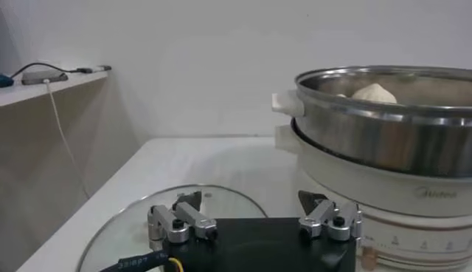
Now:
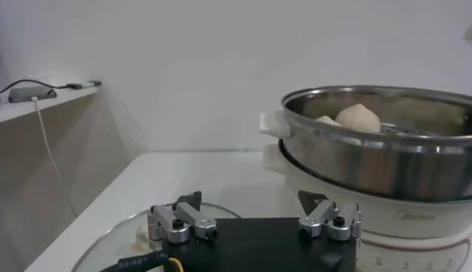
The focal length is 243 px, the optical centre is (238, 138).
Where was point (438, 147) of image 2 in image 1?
[462, 119]
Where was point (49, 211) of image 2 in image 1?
[63, 195]
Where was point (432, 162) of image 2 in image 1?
[456, 135]
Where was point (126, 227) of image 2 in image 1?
[138, 207]
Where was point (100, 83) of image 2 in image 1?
[110, 68]
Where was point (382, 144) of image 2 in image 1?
[402, 117]
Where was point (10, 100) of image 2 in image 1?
[23, 83]
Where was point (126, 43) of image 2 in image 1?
[135, 26]
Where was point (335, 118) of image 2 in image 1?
[350, 97]
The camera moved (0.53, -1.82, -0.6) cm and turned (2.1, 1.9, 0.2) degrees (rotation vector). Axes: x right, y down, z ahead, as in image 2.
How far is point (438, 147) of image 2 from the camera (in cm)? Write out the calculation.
Match in image 1: (462, 119)
Lens distortion: small
Corrected for the turn = (462, 119) rotated by (-2.1, -1.9, -0.2) degrees = (447, 128)
Shift in y = 128 − 147 = -19 px
Pixels from centre = 128 − 138 = -10 px
Depth = (focal length × move down − pixels from centre × move ahead) ÷ shift = (243 × (-1.82) − (-10) × (-0.6)) ÷ (-19) = (-442.26 − 6) ÷ (-19) = -448.26 ÷ (-19) = 23.6 cm
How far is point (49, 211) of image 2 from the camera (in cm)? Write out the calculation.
Match in image 1: (63, 195)
Lens distortion: small
Corrected for the turn = (63, 195) rotated by (-2.1, -1.9, -0.2) degrees = (49, 207)
Shift in y = 207 − 211 = -4 px, too small to triangulate
Estimated depth ≈ 84.8 cm
